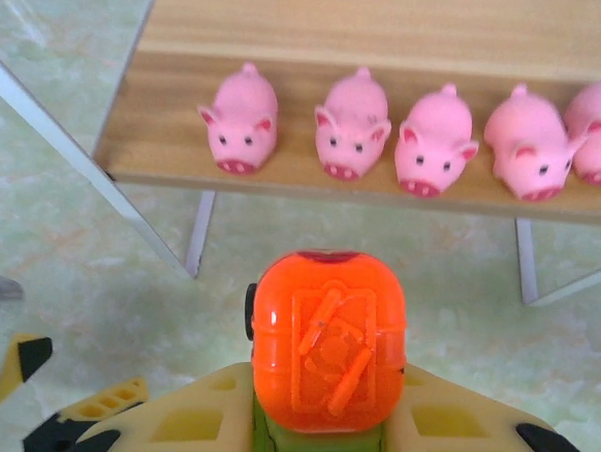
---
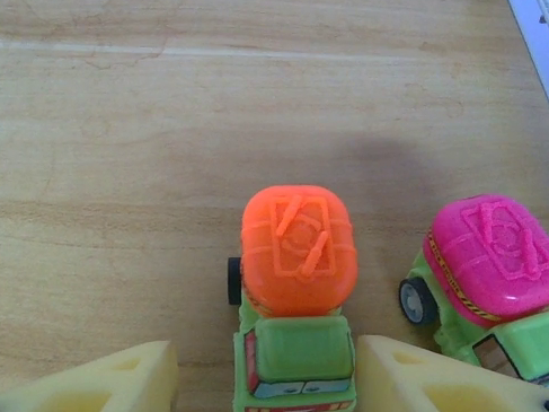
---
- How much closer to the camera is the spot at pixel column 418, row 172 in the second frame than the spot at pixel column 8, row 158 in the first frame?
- 245 mm
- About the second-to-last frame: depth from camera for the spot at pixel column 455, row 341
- 312 mm
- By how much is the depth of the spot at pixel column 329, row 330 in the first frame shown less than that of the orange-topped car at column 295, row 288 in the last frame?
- 29 mm
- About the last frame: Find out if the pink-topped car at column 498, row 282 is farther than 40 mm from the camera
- yes
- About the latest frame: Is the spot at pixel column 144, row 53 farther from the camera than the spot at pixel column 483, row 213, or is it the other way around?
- the spot at pixel column 144, row 53
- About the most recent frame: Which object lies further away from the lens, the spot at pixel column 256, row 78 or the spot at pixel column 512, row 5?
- the spot at pixel column 512, row 5
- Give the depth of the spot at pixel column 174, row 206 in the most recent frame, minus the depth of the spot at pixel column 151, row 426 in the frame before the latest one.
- 73 mm
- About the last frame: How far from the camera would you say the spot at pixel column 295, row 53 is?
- 173 mm
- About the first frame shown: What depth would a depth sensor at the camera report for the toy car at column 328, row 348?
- 63 mm
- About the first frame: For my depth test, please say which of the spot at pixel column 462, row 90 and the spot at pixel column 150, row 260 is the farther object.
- the spot at pixel column 150, row 260
